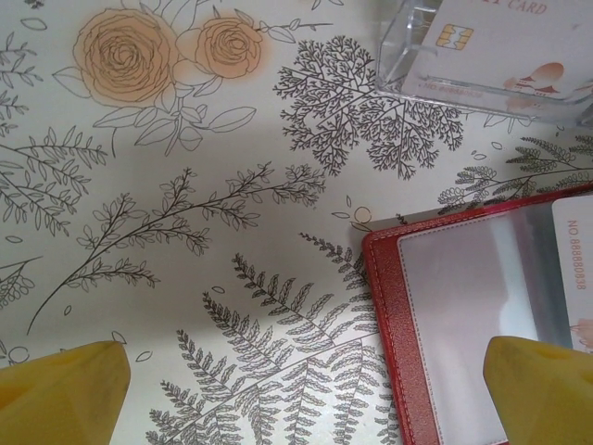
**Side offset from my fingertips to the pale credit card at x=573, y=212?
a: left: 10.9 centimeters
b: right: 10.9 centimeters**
b

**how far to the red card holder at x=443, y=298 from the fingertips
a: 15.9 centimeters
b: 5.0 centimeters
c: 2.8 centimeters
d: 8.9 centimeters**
d

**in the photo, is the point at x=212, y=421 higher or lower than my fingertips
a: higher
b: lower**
b

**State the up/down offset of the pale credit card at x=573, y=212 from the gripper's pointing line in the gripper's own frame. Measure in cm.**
up: 1.2 centimeters

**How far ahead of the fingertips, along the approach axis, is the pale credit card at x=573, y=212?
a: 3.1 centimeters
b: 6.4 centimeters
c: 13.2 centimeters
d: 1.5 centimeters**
b

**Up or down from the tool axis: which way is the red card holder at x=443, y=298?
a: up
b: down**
b

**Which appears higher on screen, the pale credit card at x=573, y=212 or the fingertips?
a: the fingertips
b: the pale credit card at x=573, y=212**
b

